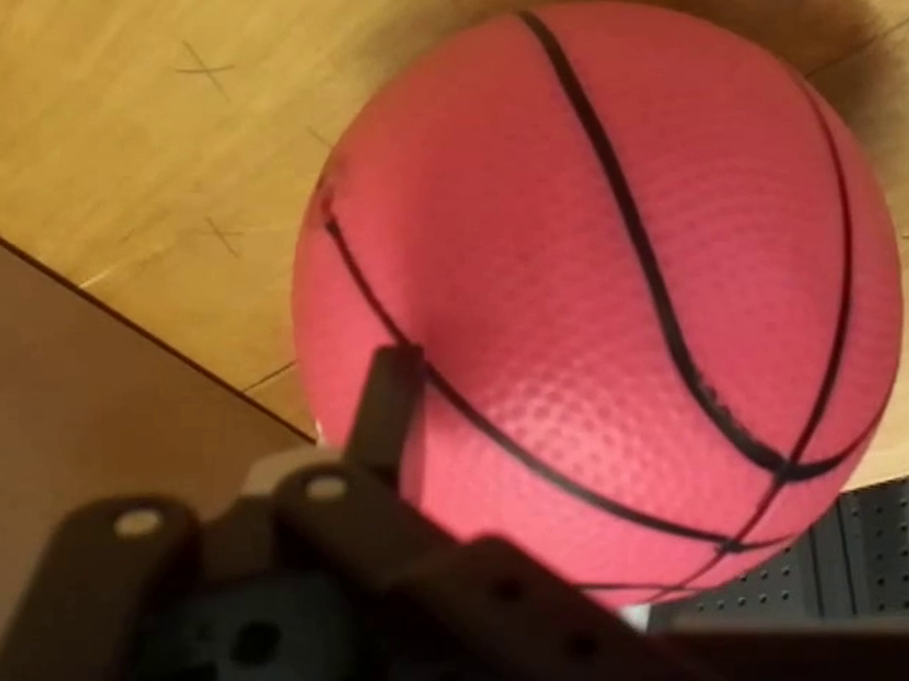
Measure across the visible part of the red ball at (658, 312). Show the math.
True span ≈ 10.7 cm
Opposite edges: (326, 164), (881, 412)
Span in the image = √((881 − 326)² + (412 − 164)²) = 608 px
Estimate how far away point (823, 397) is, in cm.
17.1
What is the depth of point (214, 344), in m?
0.37
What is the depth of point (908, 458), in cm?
32.8
